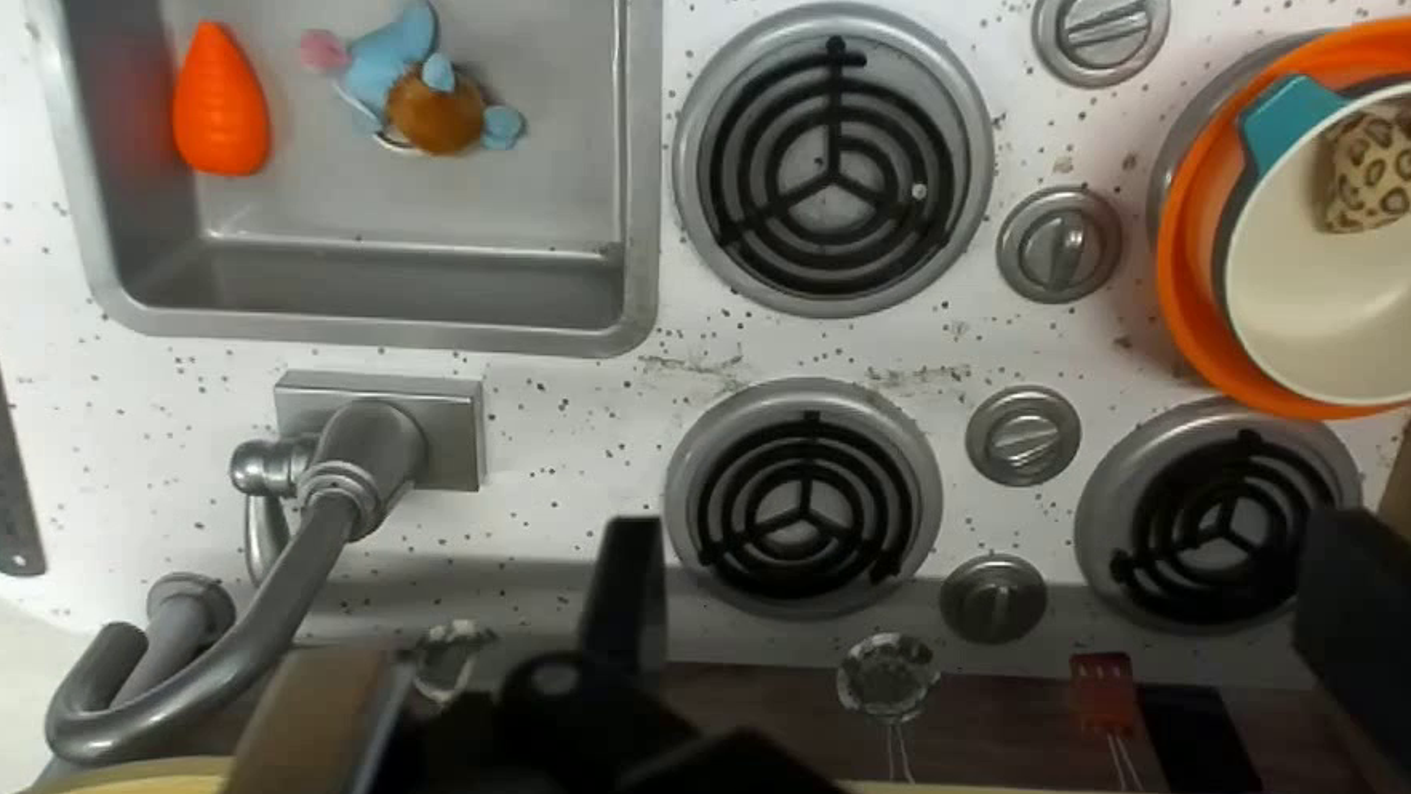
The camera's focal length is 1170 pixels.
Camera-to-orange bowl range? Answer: Estimated at 46.4 centimetres.
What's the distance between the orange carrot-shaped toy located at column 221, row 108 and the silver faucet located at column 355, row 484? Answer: Best guess: 19.5 centimetres.
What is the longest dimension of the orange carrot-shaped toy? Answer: Looks like 6.8 centimetres.
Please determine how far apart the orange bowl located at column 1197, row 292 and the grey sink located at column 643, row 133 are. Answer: 23.5 centimetres or so.
